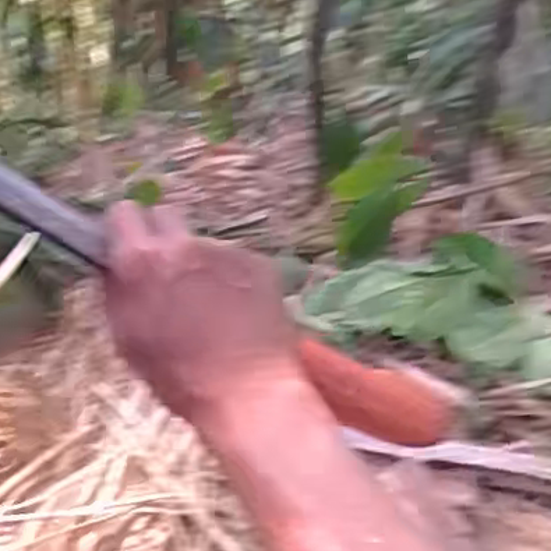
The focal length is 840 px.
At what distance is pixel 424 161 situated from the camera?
136.2 centimetres

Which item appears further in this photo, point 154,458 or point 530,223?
point 530,223

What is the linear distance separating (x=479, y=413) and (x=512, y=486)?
176 mm

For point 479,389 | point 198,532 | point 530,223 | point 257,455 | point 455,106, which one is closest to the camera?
point 257,455

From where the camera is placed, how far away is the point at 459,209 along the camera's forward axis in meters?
1.44

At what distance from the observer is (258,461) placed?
1.072ft

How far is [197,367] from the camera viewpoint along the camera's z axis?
36.4 cm

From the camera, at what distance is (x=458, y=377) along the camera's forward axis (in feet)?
3.79

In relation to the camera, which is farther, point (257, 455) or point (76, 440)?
point (76, 440)

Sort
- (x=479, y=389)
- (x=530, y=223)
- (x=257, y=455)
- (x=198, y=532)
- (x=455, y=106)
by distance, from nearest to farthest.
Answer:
(x=257, y=455), (x=198, y=532), (x=479, y=389), (x=530, y=223), (x=455, y=106)

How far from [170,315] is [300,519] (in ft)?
0.38

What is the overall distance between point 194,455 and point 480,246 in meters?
0.59

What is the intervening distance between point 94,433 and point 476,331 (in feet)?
1.98

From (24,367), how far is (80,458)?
0.431 ft

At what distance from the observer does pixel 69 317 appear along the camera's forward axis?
1087mm

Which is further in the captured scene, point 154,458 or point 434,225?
point 434,225

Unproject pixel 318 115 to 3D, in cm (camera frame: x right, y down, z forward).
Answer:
(10.1, -38.7, 208.0)

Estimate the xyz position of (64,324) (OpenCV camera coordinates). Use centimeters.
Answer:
(-27.1, 6.3, 106.3)

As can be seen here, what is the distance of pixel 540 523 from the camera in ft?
3.05

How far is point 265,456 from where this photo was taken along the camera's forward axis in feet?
1.07

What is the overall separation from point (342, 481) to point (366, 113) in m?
1.84

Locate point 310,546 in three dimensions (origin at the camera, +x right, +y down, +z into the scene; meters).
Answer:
(0.012, 0.096, 0.296)

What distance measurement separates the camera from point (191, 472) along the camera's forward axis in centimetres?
92.4
